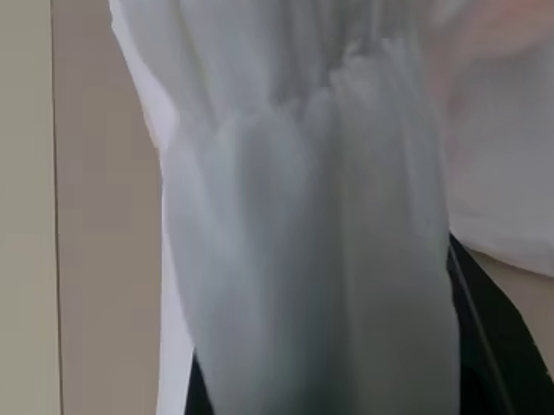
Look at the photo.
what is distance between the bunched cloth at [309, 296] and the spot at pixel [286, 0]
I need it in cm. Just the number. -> 3.6
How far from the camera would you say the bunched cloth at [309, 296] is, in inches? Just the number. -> 2.9
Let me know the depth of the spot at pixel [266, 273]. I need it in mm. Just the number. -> 73
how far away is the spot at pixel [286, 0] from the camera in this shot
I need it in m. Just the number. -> 0.073
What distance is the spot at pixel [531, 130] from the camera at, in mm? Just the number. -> 206
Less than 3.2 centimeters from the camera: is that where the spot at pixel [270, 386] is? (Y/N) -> N
